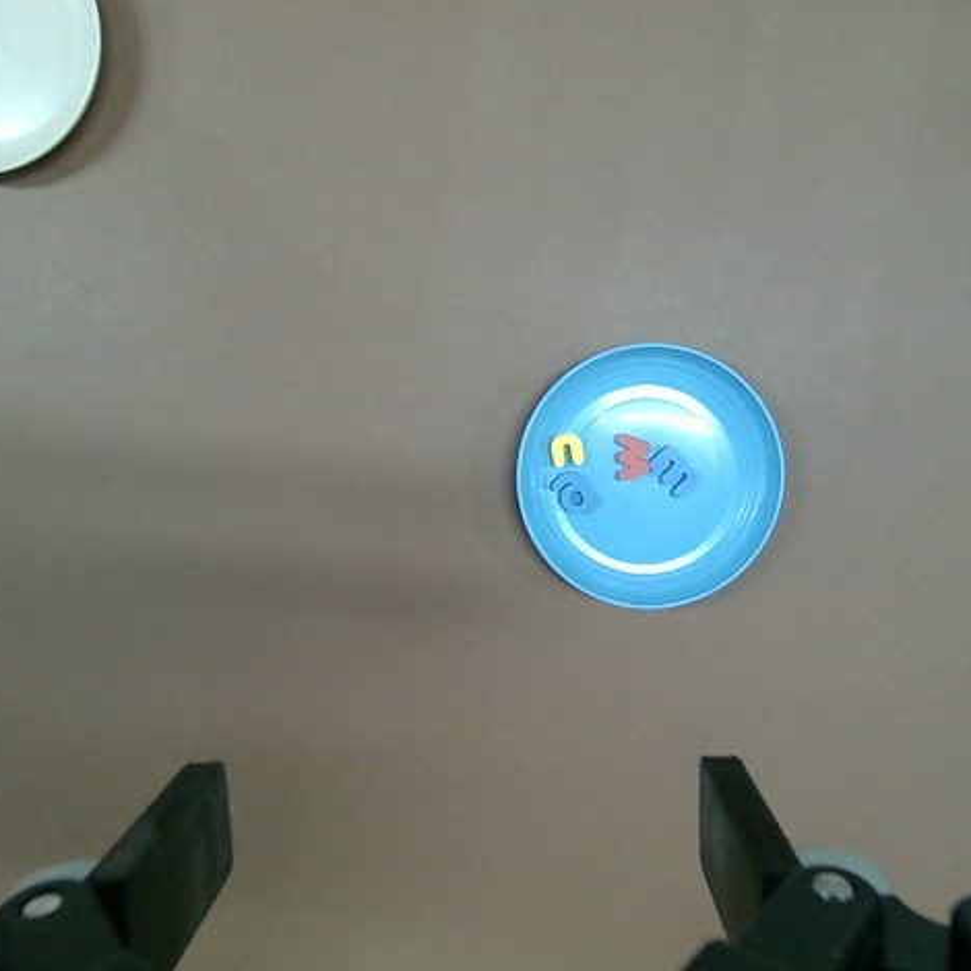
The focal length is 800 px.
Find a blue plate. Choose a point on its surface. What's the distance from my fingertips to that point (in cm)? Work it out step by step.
Where the fingertips would meet: pixel (466, 769), depth ≈ 16.4 cm
Blue plate: pixel (649, 470), depth ≈ 60.9 cm
Ahead = object depth - fingertip depth = 60.9 - 16.4 = 44.5 cm
Right of the fingertips ≈ 11.0 cm
Down from the fingertips ≈ -6.6 cm
Straight-line distance = √(ahead² + right² + down²) = √(44.5² + 11.0² + (-6.6)²) = 46.3 cm
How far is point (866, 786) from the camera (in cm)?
63.3
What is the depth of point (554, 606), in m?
0.627
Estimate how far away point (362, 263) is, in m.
0.604
